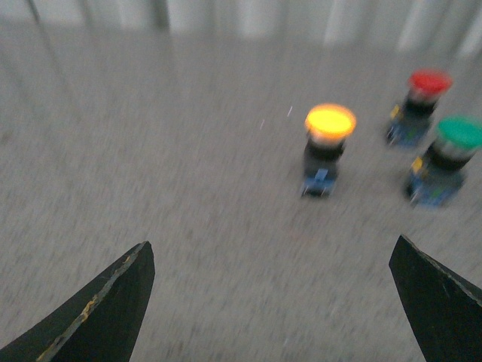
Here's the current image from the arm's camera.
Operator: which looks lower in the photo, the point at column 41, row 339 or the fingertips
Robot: the point at column 41, row 339
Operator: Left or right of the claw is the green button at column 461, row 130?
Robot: right
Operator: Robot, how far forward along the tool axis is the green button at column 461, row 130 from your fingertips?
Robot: roughly 14.0 cm
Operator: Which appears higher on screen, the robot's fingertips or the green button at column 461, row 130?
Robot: the green button at column 461, row 130
